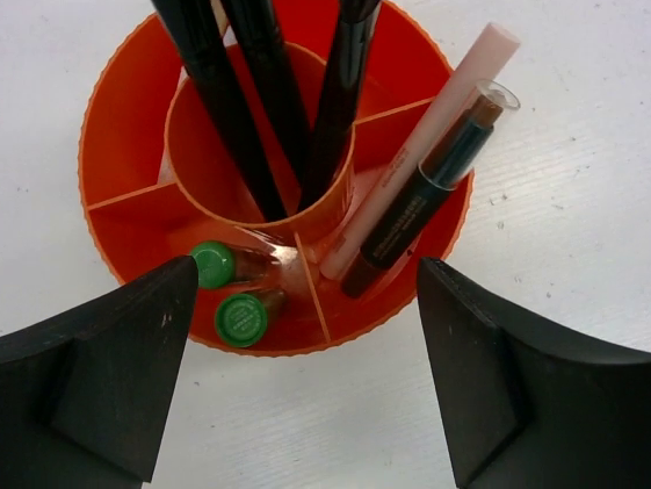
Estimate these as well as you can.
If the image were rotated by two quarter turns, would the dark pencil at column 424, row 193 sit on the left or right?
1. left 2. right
1. left
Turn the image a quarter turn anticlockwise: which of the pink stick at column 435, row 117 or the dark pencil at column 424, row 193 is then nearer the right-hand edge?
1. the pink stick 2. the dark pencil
2. the dark pencil
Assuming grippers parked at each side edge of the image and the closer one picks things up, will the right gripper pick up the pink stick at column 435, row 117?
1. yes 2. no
1. yes
